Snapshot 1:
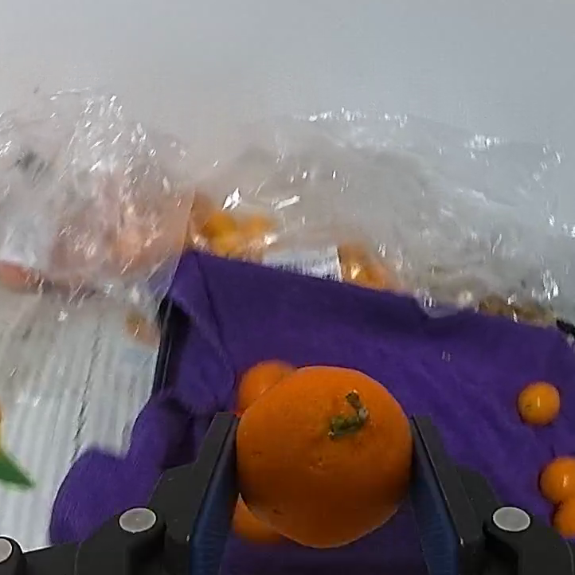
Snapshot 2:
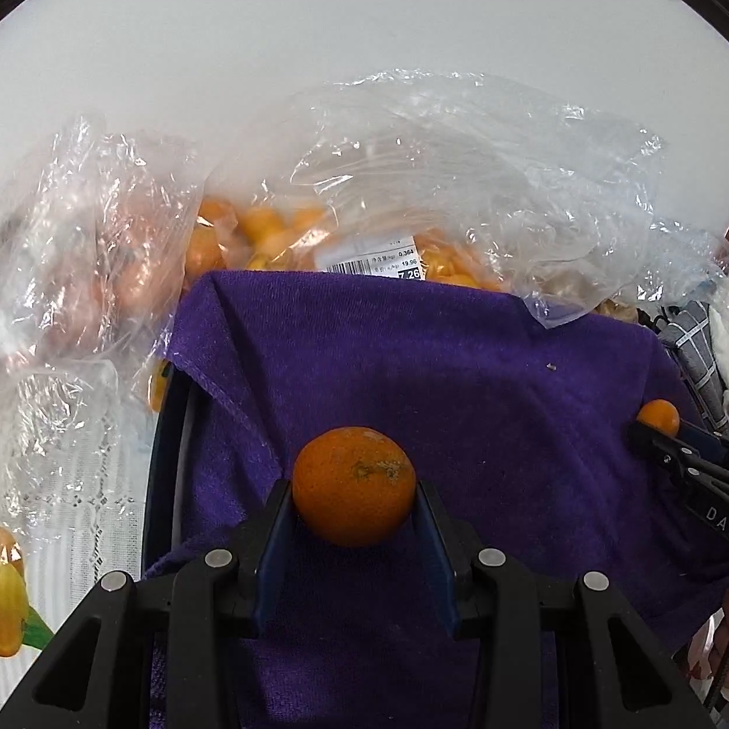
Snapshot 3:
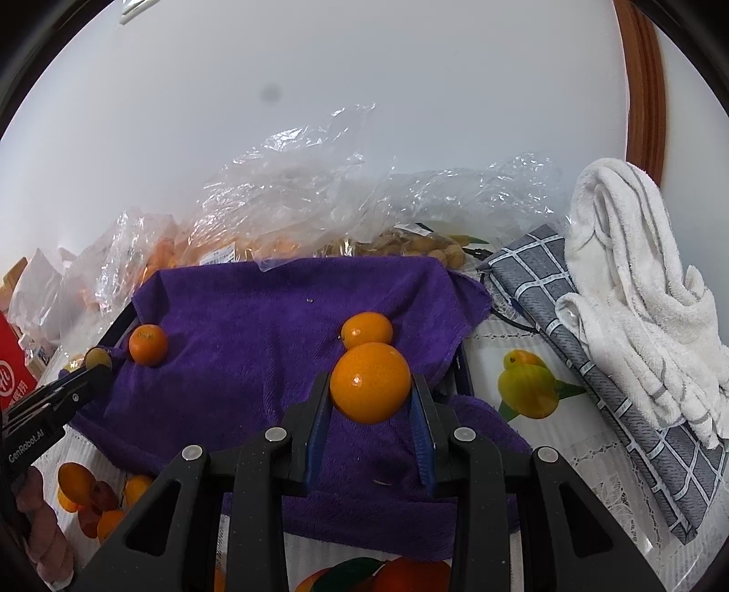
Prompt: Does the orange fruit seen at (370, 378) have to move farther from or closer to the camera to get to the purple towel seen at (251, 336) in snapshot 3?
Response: farther

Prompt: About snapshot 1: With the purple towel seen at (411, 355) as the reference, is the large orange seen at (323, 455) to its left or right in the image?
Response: left

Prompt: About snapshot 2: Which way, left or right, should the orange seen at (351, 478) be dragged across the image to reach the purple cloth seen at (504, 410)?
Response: right

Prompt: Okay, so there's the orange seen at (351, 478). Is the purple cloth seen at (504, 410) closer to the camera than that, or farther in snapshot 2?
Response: farther

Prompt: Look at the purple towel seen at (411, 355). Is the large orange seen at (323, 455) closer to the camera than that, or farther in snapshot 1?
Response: closer

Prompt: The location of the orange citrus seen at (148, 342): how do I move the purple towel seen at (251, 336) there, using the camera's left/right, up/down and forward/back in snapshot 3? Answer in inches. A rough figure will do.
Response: left: 4, then down: 0, then back: 1

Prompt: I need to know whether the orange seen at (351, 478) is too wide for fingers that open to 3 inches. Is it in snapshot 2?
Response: no

